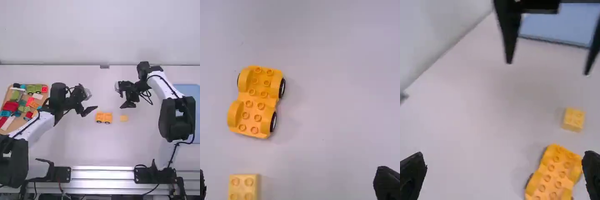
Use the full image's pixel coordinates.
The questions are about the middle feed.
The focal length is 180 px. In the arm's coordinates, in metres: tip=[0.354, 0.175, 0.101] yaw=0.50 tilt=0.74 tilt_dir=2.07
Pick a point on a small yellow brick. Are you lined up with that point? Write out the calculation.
Small yellow brick: pixel (244, 194)
Where the gripper would land if it went straight down: (291, 170)
Offset right in the picture ≈ -0.055 m
Offset up in the picture ≈ -0.025 m
Picture right, in the arm's axes = (cos(yaw), sin(yaw)) = (cos(0.50), sin(0.50)) = (0.878, 0.479)
Picture up, in the arm's axes = (-sin(yaw), cos(yaw)) = (-0.479, 0.878)
Move = offset right × picture right + offset up × picture up = -0.055 × (0.878, 0.479) + (-0.025) × (-0.479, 0.878) = (-0.036, -0.048) m
Goal = tip + move = (0.354, 0.175) + (-0.036, -0.048) = (0.318, 0.127) m
Distance to move = √((-0.036)² + (-0.048)²) = 0.060 m
Lined up (within 0.02 m)? 0.060 ≥ 0.02, so no
